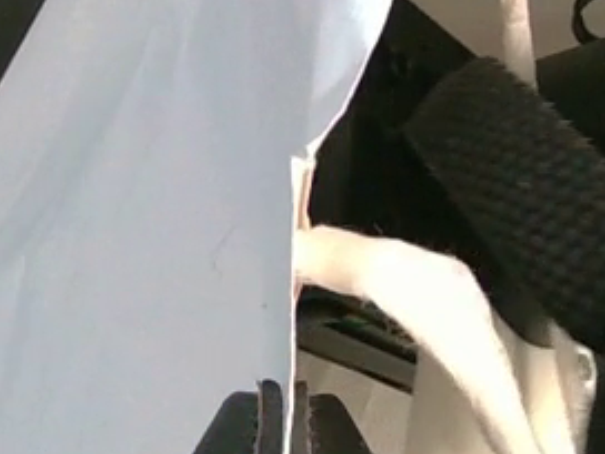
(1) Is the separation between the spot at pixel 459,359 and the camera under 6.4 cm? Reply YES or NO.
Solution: NO
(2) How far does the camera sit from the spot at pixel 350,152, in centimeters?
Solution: ~15.7 cm
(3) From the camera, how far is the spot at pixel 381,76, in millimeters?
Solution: ~165 mm
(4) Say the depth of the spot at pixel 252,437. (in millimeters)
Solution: ~80 mm
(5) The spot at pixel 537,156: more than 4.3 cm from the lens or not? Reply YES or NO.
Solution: YES
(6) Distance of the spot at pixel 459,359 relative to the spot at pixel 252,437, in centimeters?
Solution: ~3.4 cm
